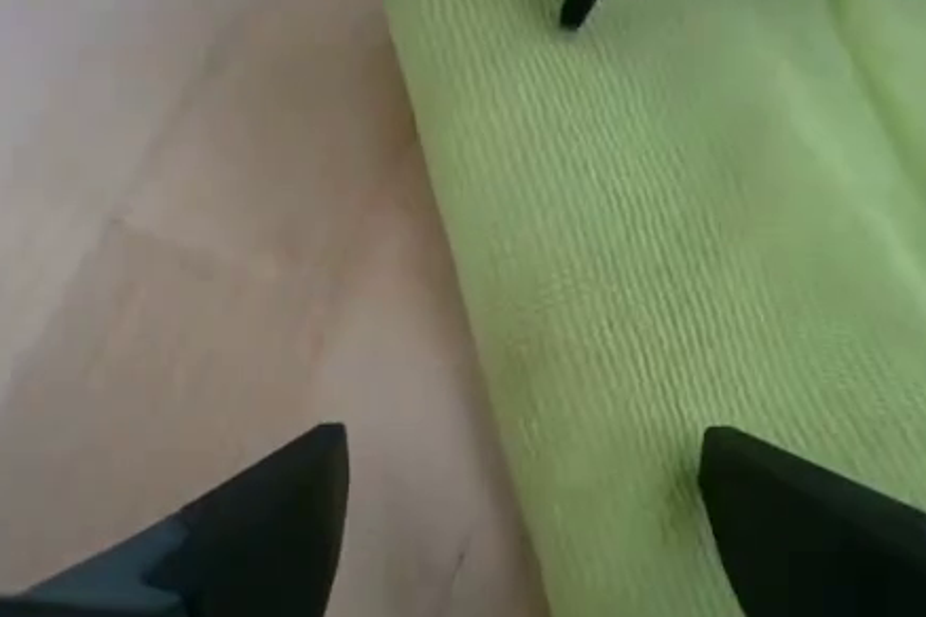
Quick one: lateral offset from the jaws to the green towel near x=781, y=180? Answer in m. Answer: 0.050 metres to the right
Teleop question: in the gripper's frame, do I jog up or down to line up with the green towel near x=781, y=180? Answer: up
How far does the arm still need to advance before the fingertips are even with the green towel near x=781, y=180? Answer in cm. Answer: approx. 3.3 centimetres
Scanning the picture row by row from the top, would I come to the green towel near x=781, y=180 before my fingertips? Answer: yes
